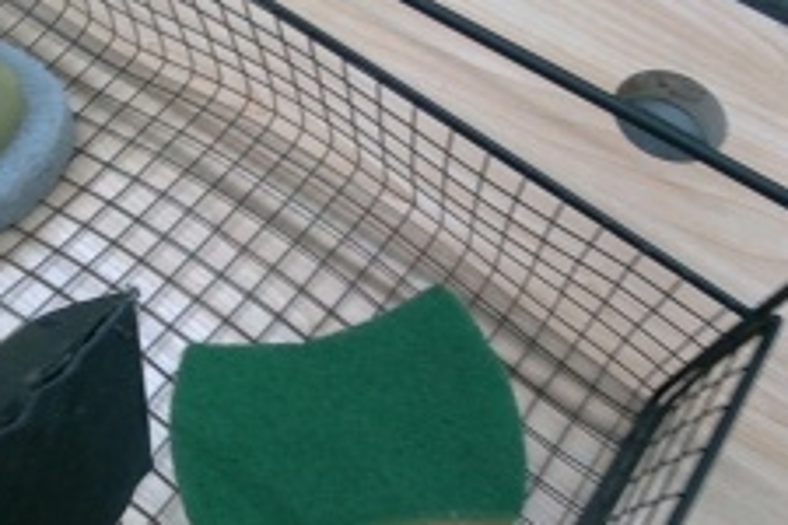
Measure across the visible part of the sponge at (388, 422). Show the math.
Actual span ≈ 9.8 cm
Edge pixels: (179, 489), (506, 385)
Span in the image = √((506 - 179)² + (489 - 385)²) = 343 px
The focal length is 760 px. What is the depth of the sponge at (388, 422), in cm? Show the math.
Distance = focal length × actual span / span in the image = 760 × 9.8 / 343 = 21.7 cm
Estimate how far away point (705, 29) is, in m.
0.345
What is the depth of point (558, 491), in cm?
24.3
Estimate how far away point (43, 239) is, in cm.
27.0
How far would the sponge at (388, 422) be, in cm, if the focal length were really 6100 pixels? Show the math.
Distance = focal length × actual span / span in the image = 6100 × 9.8 / 343 = 174.3 cm
